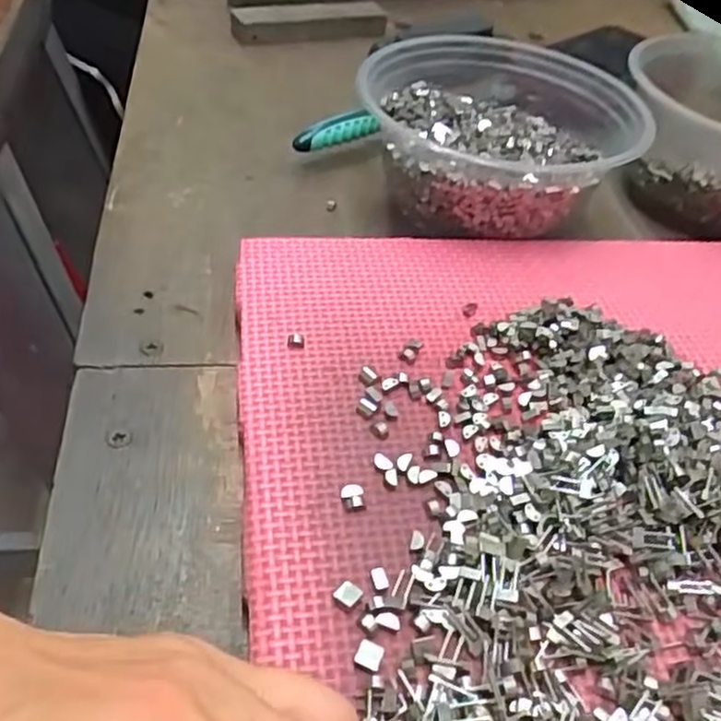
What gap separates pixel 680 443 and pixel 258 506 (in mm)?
142

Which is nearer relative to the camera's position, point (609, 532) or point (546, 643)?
point (546, 643)

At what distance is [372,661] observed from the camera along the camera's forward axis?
0.619 ft

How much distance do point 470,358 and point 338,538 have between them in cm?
9.3

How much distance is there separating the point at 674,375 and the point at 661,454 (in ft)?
0.136

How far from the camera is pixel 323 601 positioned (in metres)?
0.202

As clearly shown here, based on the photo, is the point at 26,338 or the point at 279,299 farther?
the point at 26,338

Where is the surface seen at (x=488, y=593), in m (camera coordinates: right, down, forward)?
(0.035, 0.064, 0.202)

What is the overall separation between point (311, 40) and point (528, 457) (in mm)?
402

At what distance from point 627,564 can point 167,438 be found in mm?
155

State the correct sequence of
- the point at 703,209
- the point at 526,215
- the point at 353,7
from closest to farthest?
the point at 526,215, the point at 703,209, the point at 353,7

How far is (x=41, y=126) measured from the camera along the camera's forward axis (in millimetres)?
841

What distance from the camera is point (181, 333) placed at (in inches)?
11.45

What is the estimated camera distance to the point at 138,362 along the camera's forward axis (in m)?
0.280

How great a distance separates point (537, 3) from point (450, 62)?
34.4 cm

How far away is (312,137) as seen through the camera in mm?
381

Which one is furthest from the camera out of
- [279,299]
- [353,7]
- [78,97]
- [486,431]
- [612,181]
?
[78,97]

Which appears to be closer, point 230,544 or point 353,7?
point 230,544

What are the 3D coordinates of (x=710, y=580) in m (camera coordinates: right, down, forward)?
(0.103, 0.065, 0.216)

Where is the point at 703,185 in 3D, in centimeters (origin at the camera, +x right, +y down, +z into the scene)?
(17.0, -8.7, 36.4)

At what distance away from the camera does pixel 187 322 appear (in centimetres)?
29.8

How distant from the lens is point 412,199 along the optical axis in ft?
1.139

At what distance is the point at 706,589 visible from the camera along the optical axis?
21.4cm
